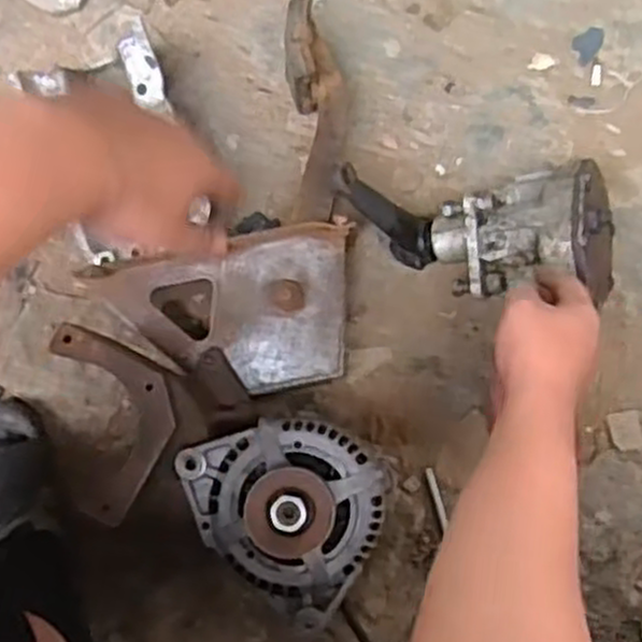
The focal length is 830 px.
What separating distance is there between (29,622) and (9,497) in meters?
0.131

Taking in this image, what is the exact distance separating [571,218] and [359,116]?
0.836 ft

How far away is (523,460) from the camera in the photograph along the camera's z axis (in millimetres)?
490

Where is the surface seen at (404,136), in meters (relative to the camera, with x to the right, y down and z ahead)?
(0.084, -0.183, 0.827)

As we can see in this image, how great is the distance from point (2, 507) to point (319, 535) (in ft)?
0.923

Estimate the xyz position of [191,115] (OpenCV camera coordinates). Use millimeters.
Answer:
(-125, -200, 831)

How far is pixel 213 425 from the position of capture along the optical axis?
65.8 centimetres

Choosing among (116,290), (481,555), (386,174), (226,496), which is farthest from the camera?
(386,174)

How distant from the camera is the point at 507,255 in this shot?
0.722 metres

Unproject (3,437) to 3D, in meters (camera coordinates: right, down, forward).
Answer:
(-0.282, 0.104, 0.756)

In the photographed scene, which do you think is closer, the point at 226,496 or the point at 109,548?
the point at 226,496

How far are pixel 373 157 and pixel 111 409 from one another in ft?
1.149

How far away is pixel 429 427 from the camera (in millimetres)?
767

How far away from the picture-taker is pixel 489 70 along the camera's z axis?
32.88 inches

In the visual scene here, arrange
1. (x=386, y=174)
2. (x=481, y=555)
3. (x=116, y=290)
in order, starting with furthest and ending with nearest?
(x=386, y=174) → (x=116, y=290) → (x=481, y=555)

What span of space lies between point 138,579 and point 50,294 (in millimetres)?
282

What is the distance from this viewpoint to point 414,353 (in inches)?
31.18

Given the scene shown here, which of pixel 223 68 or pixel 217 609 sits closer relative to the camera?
pixel 217 609

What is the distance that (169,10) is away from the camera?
0.867m

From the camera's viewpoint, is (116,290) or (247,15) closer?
(116,290)

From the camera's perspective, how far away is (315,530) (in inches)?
23.15

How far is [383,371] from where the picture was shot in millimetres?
780

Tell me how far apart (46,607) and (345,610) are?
0.249 m
